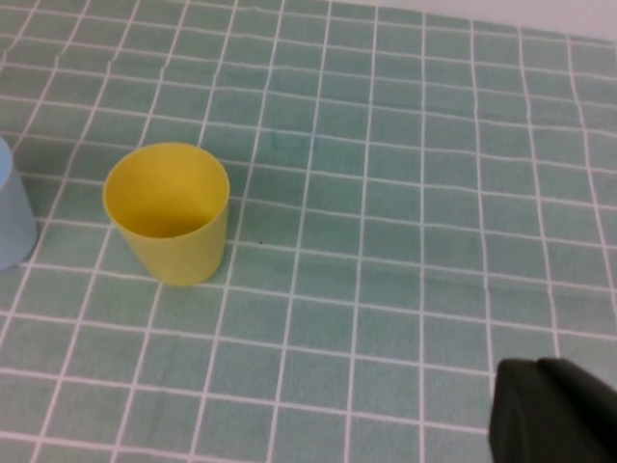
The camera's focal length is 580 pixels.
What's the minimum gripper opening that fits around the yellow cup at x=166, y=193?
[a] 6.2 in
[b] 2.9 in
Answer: b
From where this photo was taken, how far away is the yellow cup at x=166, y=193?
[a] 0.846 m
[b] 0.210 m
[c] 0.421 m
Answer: c
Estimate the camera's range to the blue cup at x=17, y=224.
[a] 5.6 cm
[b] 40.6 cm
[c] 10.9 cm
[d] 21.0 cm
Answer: b
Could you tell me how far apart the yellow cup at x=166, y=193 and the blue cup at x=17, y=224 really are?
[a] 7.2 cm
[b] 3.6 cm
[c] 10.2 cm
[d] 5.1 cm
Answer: c
